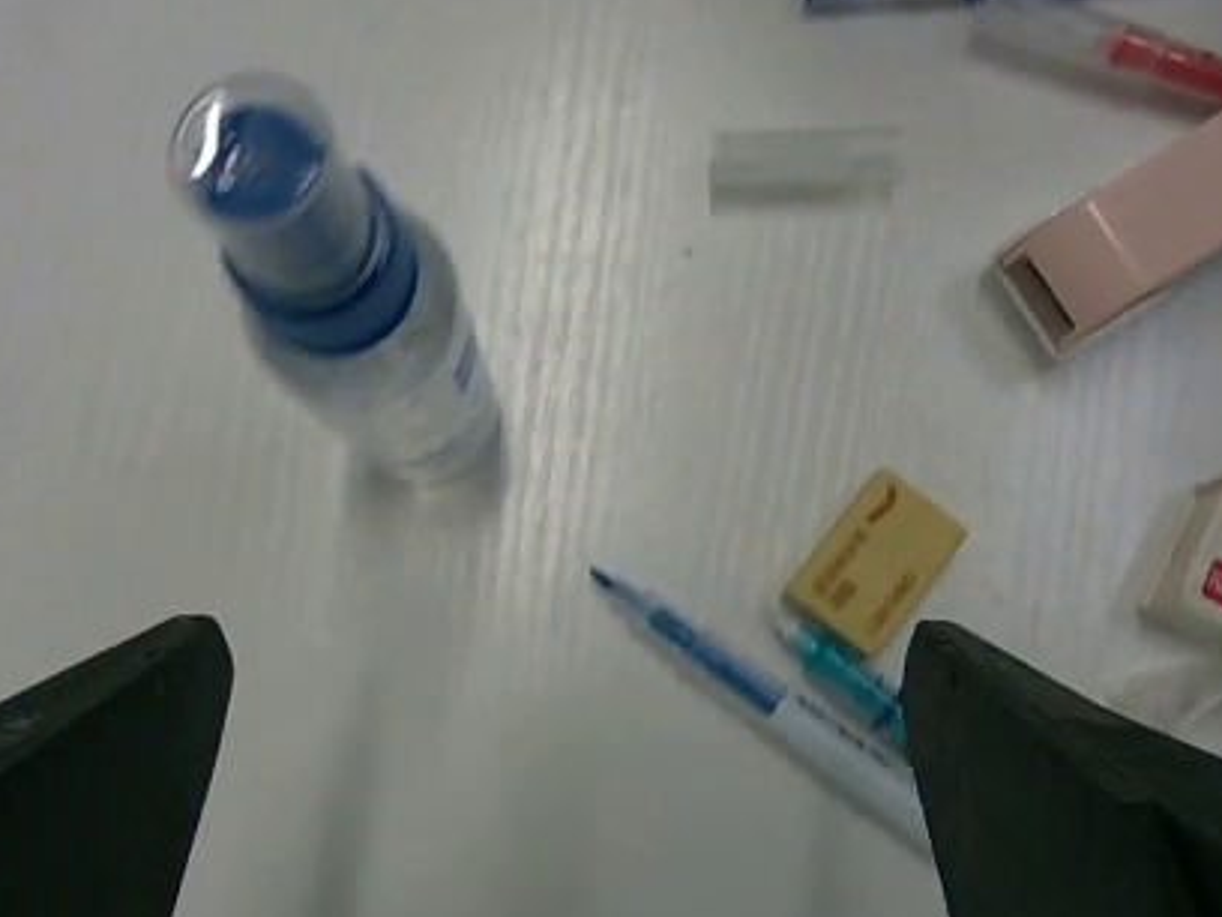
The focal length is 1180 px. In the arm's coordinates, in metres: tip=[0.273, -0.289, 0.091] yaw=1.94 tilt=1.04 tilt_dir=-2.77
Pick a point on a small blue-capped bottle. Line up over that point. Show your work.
Small blue-capped bottle: at (345, 280)
Going straight down, the gripper lands at: (578, 666)
Gap right in the picture ≈ -0.024 m
Gap up in the picture ≈ 0.041 m
Picture right, in the arm's axes = (cos(yaw), sin(yaw)) = (cos(1.94), sin(1.94)) = (-0.361, 0.933)
Picture up, in the arm's axes = (-sin(yaw), cos(yaw)) = (-0.933, -0.361)
Move = gap right · picture right + gap up · picture up = -0.024 · (-0.361, 0.933) + 0.041 · (-0.933, -0.361) = (-0.030, -0.037) m
New position = tip + move = (0.273, -0.289) + (-0.030, -0.037) = (0.243, -0.326) m
Distance to move = √((-0.030)² + (-0.037)²) = 0.048 m
Lined up already (within 0.02 m)? 0.048 ≥ 0.02, so no
